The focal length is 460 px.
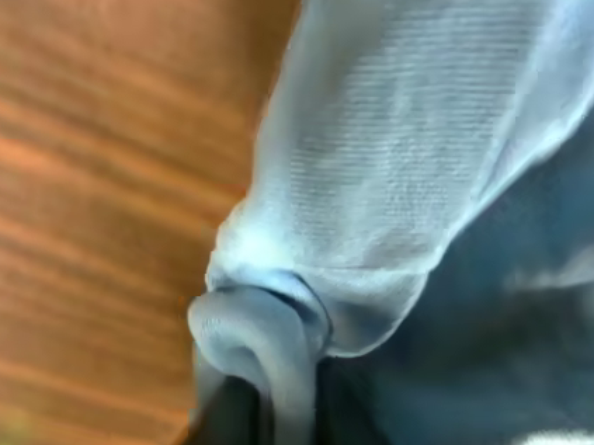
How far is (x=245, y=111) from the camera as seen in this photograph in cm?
8.3

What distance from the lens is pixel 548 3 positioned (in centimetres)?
7.5

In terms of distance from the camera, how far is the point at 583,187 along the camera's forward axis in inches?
4.00

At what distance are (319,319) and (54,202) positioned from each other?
0.060 metres

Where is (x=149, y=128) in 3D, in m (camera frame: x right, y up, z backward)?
(-0.027, 0.017, -0.084)

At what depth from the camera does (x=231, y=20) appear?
0.074 meters

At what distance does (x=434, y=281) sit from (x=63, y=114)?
89mm

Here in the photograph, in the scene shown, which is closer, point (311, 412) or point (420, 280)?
point (311, 412)

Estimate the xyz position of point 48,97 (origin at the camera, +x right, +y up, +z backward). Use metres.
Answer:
(-0.044, 0.022, -0.079)

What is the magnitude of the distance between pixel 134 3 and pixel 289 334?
0.215 ft

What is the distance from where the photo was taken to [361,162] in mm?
86

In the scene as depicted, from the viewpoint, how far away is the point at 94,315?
0.364ft

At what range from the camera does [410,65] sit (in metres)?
0.079

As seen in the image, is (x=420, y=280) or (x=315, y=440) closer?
(x=315, y=440)

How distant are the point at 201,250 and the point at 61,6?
0.175ft

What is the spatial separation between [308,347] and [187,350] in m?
0.043

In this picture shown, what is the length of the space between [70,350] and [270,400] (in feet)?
0.211

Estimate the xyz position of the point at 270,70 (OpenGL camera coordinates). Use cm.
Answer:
(-0.5, 2.7, -7.9)

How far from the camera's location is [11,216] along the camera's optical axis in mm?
93

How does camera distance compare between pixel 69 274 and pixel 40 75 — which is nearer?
pixel 40 75

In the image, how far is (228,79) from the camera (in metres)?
0.080
